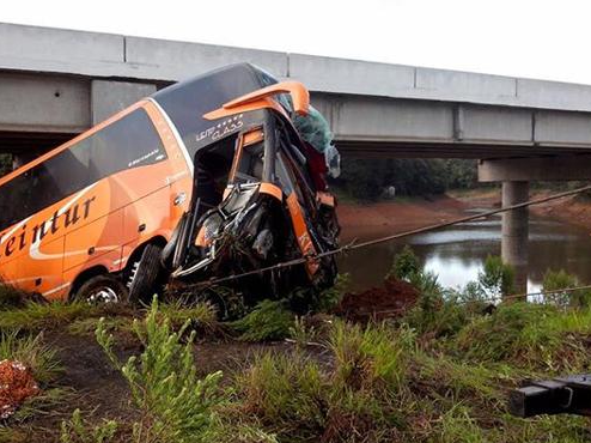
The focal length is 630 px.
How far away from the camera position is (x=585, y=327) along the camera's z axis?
17.0 ft

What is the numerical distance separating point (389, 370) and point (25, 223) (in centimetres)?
679

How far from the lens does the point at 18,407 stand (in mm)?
3490

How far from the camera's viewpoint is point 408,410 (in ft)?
11.3

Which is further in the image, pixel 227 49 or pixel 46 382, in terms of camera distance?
pixel 227 49

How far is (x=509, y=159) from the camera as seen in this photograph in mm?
24222

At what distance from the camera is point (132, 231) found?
7.50m

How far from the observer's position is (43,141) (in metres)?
13.0

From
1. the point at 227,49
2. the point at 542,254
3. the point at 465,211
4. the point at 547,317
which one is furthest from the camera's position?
the point at 465,211

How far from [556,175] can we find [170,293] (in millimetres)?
19504

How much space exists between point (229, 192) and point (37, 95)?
585 centimetres

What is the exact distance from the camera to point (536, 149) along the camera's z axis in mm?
19347

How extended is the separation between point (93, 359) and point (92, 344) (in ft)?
1.61

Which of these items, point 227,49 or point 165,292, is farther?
point 227,49

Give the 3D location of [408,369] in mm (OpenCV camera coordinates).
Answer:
(712, 930, 4001)

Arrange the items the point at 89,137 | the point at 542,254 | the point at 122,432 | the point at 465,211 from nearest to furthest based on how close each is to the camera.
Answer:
1. the point at 122,432
2. the point at 89,137
3. the point at 542,254
4. the point at 465,211

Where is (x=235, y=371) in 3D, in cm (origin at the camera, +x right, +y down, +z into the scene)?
(-40, 100, 424)

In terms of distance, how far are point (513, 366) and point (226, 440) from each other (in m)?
2.39

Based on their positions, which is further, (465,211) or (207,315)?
(465,211)

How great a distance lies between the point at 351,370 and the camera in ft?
11.7

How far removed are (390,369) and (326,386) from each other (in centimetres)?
43

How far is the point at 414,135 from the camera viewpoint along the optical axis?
15371 millimetres

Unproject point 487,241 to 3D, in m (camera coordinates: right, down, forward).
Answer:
(11.51, 1.18, 38.07)
